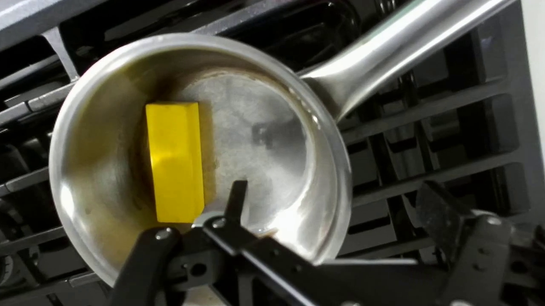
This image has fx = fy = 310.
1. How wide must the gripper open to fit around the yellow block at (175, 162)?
0.034 meters
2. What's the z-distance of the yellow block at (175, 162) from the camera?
0.207 meters
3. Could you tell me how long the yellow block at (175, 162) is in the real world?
0.083 meters
